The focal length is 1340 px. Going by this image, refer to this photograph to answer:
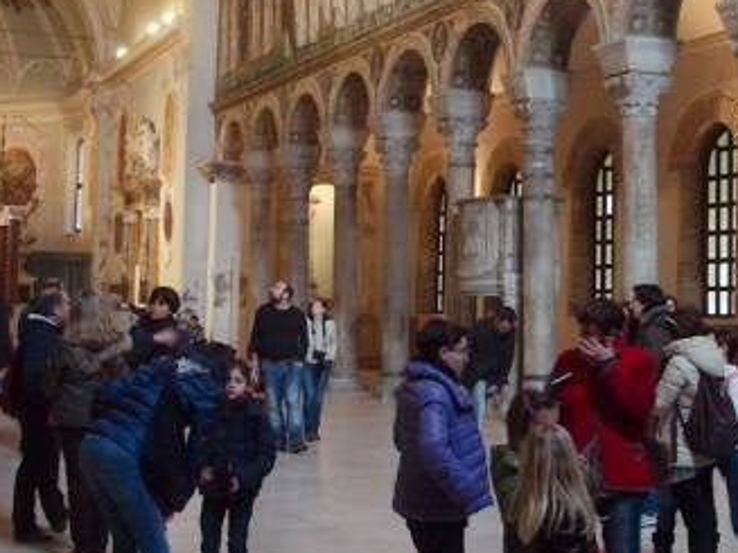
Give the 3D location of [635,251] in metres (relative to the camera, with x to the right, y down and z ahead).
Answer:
(3.01, -0.29, 15.01)

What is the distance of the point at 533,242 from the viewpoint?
673 inches

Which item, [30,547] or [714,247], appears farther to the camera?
[714,247]

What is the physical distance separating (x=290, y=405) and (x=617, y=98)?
532 cm

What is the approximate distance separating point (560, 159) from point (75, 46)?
964 inches

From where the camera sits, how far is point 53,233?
149ft

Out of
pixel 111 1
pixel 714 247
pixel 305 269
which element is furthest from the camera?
pixel 111 1

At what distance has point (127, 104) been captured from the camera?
3806cm

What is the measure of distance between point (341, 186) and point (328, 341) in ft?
30.0

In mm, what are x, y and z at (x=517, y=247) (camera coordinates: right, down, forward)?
(1832, -364, 16463)

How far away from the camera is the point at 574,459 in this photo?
13.1 ft

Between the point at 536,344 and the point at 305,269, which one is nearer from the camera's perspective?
the point at 536,344

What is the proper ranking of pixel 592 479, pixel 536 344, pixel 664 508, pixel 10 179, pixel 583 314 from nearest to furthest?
pixel 592 479
pixel 583 314
pixel 664 508
pixel 536 344
pixel 10 179

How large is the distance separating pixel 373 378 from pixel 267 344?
14747 millimetres

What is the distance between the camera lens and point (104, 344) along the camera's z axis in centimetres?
680

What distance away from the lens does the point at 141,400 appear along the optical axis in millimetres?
5649

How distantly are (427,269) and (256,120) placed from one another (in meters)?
4.71

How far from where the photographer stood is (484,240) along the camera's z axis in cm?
1631

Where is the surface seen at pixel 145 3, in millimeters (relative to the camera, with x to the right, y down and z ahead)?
(-5792, -7166, 36907)

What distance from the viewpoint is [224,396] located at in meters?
5.99

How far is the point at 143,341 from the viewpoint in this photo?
6547 millimetres

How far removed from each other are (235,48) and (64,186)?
17.3 m
